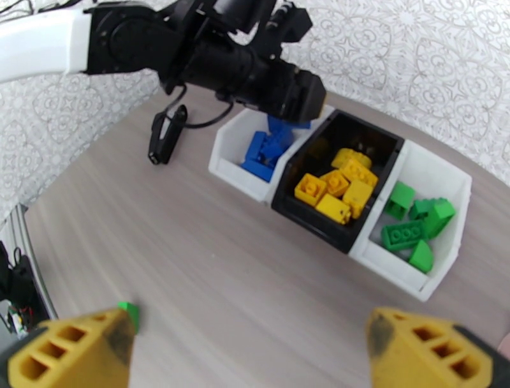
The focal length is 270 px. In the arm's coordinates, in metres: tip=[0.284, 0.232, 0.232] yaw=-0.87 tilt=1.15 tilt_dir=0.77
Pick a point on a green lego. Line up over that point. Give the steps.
Green lego: pixel (402, 194)
Going straight down, the gripper lands at: (284, 357)
Offset right in the image ≈ 0.181 m
Offset up in the image ≈ 0.186 m
Image right, in the arm's axes = (cos(yaw), sin(yaw)) = (cos(-0.87), sin(-0.87)) = (0.645, -0.764)
Image up, in the arm's axes = (-sin(yaw), cos(yaw)) = (0.764, 0.645)
Move = offset right × image right + offset up × image up = 0.181 × (0.645, -0.764) + 0.186 × (0.764, 0.645) = (0.259, -0.018) m
New position = tip + move = (0.284, 0.232) + (0.259, -0.018) = (0.543, 0.214) m
Length of the move = √(0.259² + (-0.018)²) = 0.260 m
Already lined up (within 0.02 m)? 0.260 ≥ 0.02, so no
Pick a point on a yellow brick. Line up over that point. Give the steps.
Yellow brick: pixel (330, 205)
Going straight down, the gripper lands at: (284, 357)
Offset right in the image ≈ 0.072 m
Offset up in the image ≈ 0.183 m
Image right, in the arm's axes = (cos(yaw), sin(yaw)) = (cos(-0.87), sin(-0.87)) = (0.645, -0.764)
Image up, in the arm's axes = (-sin(yaw), cos(yaw)) = (0.764, 0.645)
Move = offset right × image right + offset up × image up = 0.072 × (0.645, -0.764) + 0.183 × (0.764, 0.645) = (0.186, 0.063) m
New position = tip + move = (0.284, 0.232) + (0.186, 0.063) = (0.470, 0.295) m
Length of the move = √(0.186² + 0.063²) = 0.196 m
Already lined up (within 0.02 m)? 0.196 ≥ 0.02, so no
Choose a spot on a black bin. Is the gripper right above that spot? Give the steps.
Black bin: pixel (342, 131)
Going straight down, the gripper lands at: (284, 357)
Offset right in the image ≈ 0.117 m
Offset up in the image ≈ 0.307 m
Image right, in the arm's axes = (cos(yaw), sin(yaw)) = (cos(-0.87), sin(-0.87)) = (0.645, -0.764)
Image up, in the arm's axes = (-sin(yaw), cos(yaw)) = (0.764, 0.645)
Move = offset right × image right + offset up × image up = 0.117 × (0.645, -0.764) + 0.307 × (0.764, 0.645) = (0.310, 0.109) m
New position = tip + move = (0.284, 0.232) + (0.310, 0.109) = (0.594, 0.341) m
Length of the move = √(0.310² + 0.109²) = 0.329 m
Lined up (within 0.02 m)? 0.329 ≥ 0.02, so no
